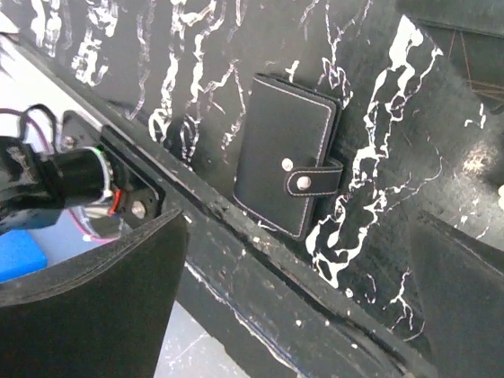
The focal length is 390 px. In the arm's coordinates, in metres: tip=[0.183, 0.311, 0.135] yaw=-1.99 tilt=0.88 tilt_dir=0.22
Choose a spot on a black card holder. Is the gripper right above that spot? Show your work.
Black card holder: at (288, 175)
Spot straight below the gripper: (408, 163)
Gap right in the picture ≈ -0.064 m
Gap up in the picture ≈ -0.009 m
Picture right, in the arm's axes = (cos(yaw), sin(yaw)) = (cos(-1.99), sin(-1.99)) = (-0.407, -0.913)
Picture up, in the arm's axes = (-sin(yaw), cos(yaw)) = (0.913, -0.407)
Move = gap right * picture right + gap up * picture up = -0.064 * (-0.407, -0.913) + (-0.009) * (0.913, -0.407) = (0.018, 0.062) m
Target = tip + move = (0.183, 0.311) + (0.018, 0.062) = (0.201, 0.373) m
Distance to move = sqrt(0.018^2 + 0.062^2) = 0.065 m
Lined up (within 0.02 m)? 0.065 >= 0.02, so no
